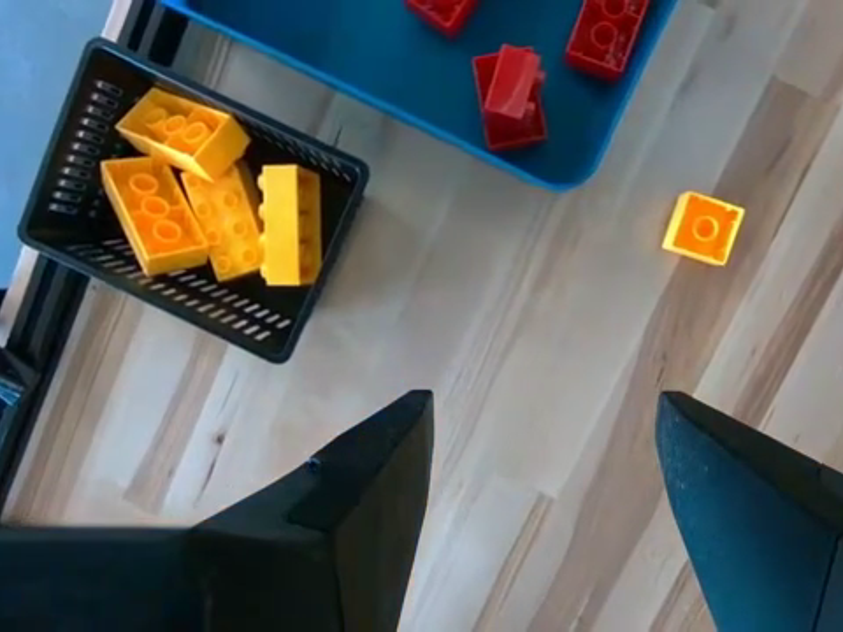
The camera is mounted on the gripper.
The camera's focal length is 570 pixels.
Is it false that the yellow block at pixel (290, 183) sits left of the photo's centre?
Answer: no
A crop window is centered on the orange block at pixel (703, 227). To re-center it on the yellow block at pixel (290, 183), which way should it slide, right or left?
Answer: left
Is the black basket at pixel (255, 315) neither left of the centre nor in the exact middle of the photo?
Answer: no
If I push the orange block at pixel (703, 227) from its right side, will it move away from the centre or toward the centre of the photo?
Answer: toward the centre
